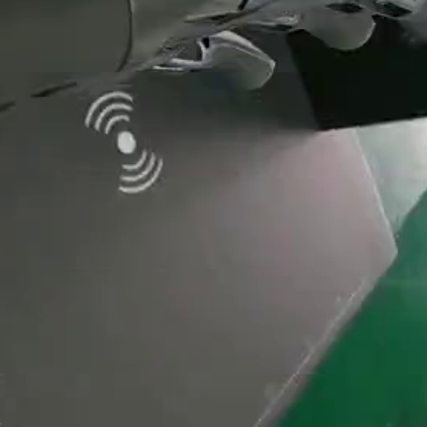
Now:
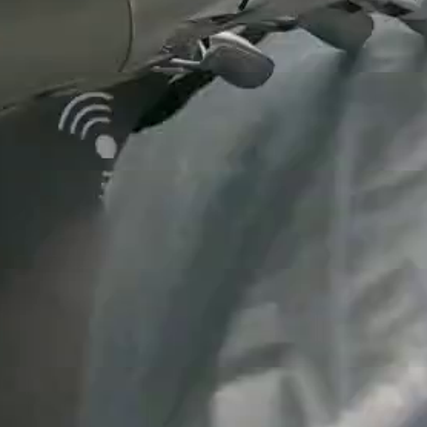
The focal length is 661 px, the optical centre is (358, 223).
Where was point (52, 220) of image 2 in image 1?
[77, 208]
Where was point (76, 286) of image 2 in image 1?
[95, 269]
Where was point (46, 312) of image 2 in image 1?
[69, 291]
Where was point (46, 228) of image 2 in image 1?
[71, 215]
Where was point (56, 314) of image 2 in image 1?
[77, 293]
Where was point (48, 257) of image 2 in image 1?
[72, 241]
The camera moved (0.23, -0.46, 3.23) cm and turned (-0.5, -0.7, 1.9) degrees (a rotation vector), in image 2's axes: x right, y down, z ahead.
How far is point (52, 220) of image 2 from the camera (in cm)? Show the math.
Match in image 1: (77, 208)
Lens distortion: small
Corrected for the turn = (77, 208) rotated by (0.5, 0.7, -1.9) degrees = (86, 211)
Parallax in x = 86 - 52 = 34 px
Pixels from centre = 86 - 358 = -272 px
Depth = (focal length * move right - pixels from centre * move ahead) / parallax = (661 * 0.23 - (-272) * 3.23) / 34 = (152.03 - (-878.56)) / 34 = 1030.59 / 34 = 30.3 cm
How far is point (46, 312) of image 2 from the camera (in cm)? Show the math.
Match in image 1: (69, 291)
Lens distortion: small
Corrected for the turn = (69, 291) rotated by (0.5, 0.7, -1.9) degrees = (81, 294)
Parallax in x = 81 - 46 = 35 px
Pixels from centre = 81 - 358 = -277 px
Depth = (focal length * move right - pixels from centre * move ahead) / parallax = (661 * 0.23 - (-277) * 3.23) / 35 = (152.03 - (-894.71)) / 35 = 1046.74 / 35 = 29.9 cm
